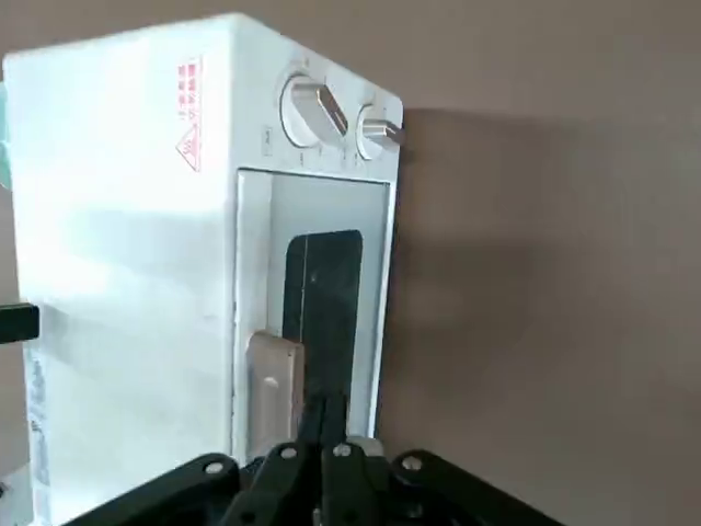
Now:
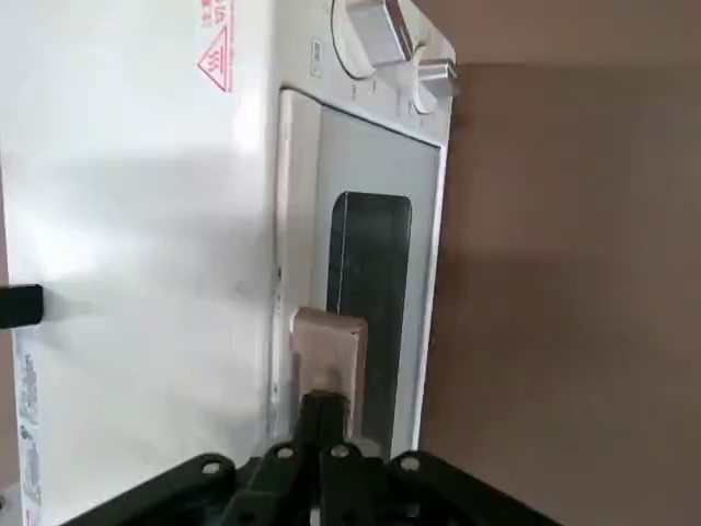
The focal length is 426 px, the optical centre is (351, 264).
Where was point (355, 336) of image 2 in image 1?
[291, 358]
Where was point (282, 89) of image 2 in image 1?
[238, 170]
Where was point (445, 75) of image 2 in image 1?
[384, 133]
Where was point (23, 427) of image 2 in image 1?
[33, 422]
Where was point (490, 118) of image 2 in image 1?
[434, 157]
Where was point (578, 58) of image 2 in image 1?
[505, 111]
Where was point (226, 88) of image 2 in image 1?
[196, 168]
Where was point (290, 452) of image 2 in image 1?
on the gripper
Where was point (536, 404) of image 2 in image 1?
[470, 401]
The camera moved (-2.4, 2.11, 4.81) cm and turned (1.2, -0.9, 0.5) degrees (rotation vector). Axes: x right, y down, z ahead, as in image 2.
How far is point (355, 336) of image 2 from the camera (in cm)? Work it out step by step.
Match in image 1: (291, 358)
Lens distortion: small
Without the rotation = (291, 358) rotated by (-1.2, 0.9, -0.5) degrees = (298, 368)
Disparity in x = 298 − 355 = -57 px
Pixels from centre = 298 − 351 = -53 px
Depth = (focal length × move right − pixels from centre × move ahead) ÷ disparity = (426 × (-2.4) − (-53) × 4.81) ÷ (-57) = (-1022.4 − (-254.93)) ÷ (-57) = -767.47 ÷ (-57) = 13.5 cm
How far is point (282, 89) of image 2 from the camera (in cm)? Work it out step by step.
Match in image 1: (238, 170)
Lens distortion: small
Without the rotation = (238, 170) rotated by (-1.2, 0.9, -0.5) degrees = (245, 181)
Disparity in y = 181 − 89 = 92 px
Pixels from centre = 181 − 264 = -83 px
Depth = (focal length × move down − pixels from centre × move ahead) ÷ disparity = (426 × 2.11 − (-83) × 4.81) ÷ 92 = (898.86 − (-399.23)) ÷ 92 = 1298.09 ÷ 92 = 14.1 cm
